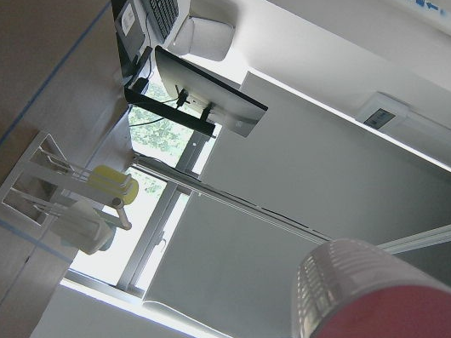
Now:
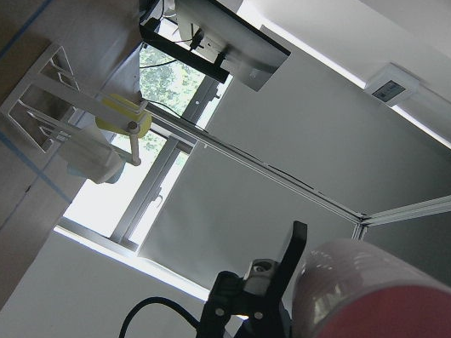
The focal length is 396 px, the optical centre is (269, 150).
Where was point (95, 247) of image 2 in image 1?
[101, 297]
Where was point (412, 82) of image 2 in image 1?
[401, 108]
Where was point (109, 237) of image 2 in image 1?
[115, 286]
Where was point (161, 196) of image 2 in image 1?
[164, 239]
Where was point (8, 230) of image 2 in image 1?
[10, 300]
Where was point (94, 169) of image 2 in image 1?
[84, 241]
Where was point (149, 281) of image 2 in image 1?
[155, 328]
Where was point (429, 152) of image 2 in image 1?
[426, 174]
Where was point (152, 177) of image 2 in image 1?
[155, 221]
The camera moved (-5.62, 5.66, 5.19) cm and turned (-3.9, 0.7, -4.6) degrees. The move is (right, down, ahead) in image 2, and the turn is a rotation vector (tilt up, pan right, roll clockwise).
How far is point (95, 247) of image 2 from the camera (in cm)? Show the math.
In image 1: (101, 297)
Lens distortion: small
Corrected for the turn = (101, 297) rotated by (3.9, -0.7, 4.6) degrees = (89, 254)
Parallax in y = 254 − 247 = 7 px, too small to triangulate
Estimated depth ≈ 227.0 cm
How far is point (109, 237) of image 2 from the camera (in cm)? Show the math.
In image 1: (115, 286)
Lens distortion: small
Corrected for the turn = (115, 286) rotated by (3.9, -0.7, 4.6) degrees = (103, 244)
Parallax in y = 244 − 237 = 7 px, too small to triangulate
Estimated depth ≈ 246.7 cm
